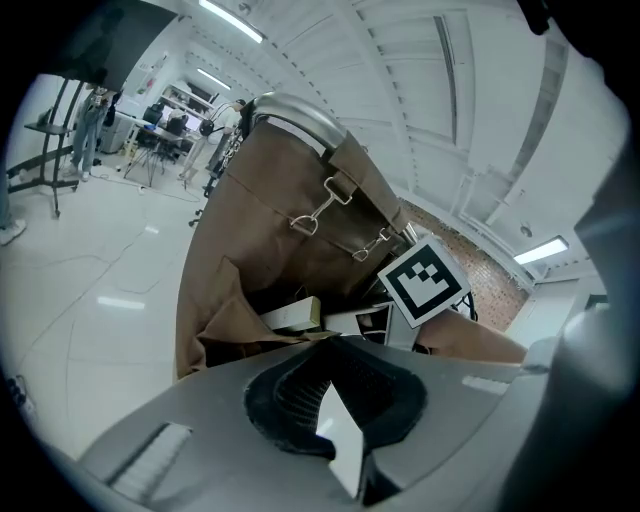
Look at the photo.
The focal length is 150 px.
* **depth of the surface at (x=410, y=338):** 12.7 cm
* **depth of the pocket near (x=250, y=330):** 15.9 cm
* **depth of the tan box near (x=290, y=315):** 16.1 cm
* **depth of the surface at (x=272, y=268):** 18.1 cm
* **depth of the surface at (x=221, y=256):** 14.9 cm
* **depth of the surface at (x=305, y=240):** 17.0 cm
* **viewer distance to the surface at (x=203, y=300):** 16.4 cm
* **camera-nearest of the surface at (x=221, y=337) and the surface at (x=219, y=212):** the surface at (x=219, y=212)
